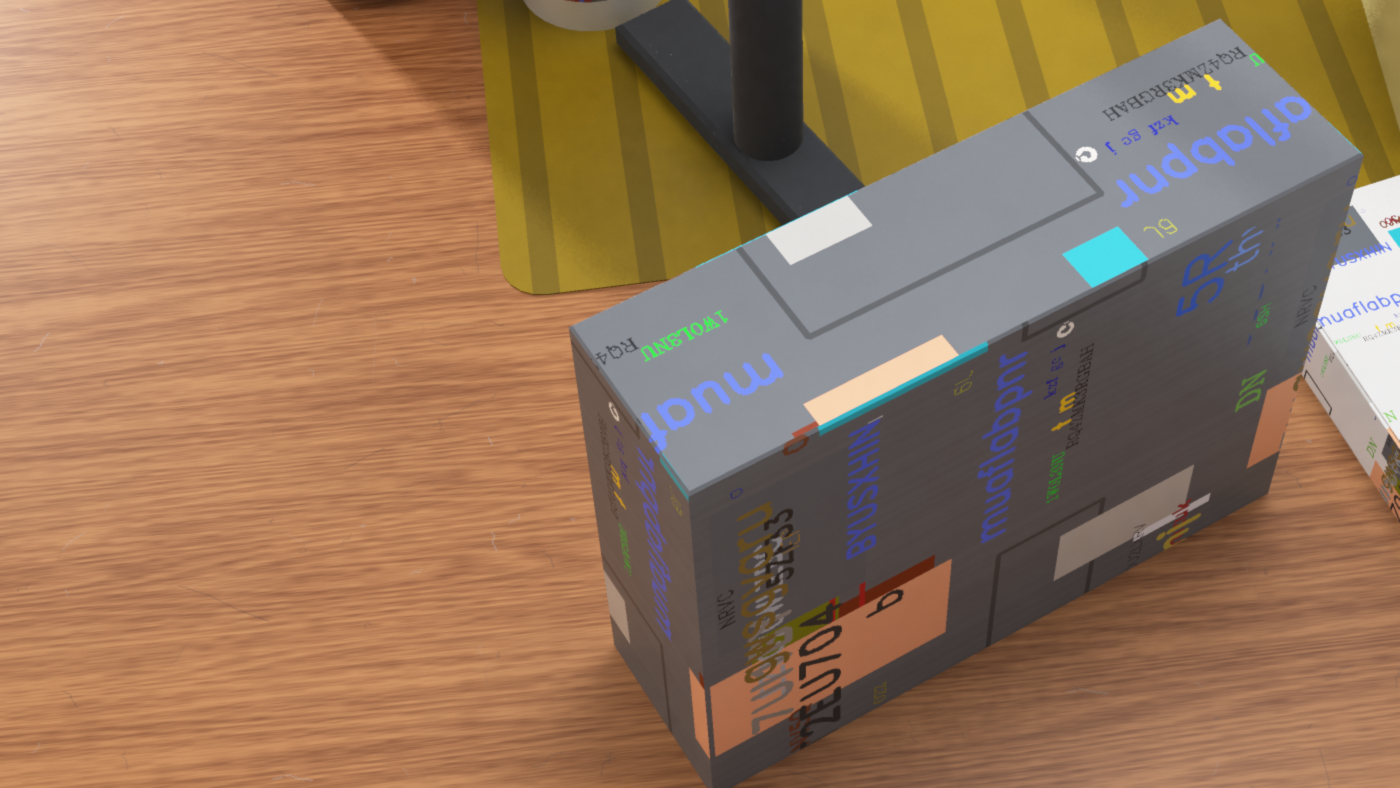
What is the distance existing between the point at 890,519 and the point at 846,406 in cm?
5.9

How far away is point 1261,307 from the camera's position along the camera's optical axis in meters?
0.625

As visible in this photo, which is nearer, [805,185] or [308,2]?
[805,185]

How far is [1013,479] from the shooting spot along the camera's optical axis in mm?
620

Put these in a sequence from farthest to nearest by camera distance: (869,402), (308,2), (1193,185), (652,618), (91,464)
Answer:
1. (308,2)
2. (91,464)
3. (652,618)
4. (1193,185)
5. (869,402)

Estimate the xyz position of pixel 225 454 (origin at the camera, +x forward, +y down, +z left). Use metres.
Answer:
(0.747, 0.020, 0.157)

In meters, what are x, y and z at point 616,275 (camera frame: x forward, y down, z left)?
(0.785, -0.041, 0.029)

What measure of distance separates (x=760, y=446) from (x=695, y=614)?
0.200 ft

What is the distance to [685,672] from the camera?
0.624 m

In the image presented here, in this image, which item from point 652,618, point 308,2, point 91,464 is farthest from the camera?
point 308,2

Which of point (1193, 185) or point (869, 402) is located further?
point (1193, 185)

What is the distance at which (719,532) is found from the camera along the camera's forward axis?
55.8 cm

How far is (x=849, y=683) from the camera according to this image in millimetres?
658

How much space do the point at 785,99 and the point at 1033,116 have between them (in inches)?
7.17

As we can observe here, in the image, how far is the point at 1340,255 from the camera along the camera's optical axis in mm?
742

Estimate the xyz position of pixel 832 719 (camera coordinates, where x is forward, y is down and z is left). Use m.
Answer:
(0.670, 0.096, -0.039)

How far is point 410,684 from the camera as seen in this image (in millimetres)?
693

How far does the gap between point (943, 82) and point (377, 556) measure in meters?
0.278

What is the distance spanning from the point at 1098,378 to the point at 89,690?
32.2cm

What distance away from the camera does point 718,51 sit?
32.72 inches

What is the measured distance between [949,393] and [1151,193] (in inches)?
3.06

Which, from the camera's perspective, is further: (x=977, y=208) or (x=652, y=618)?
(x=652, y=618)

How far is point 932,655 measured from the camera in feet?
2.212
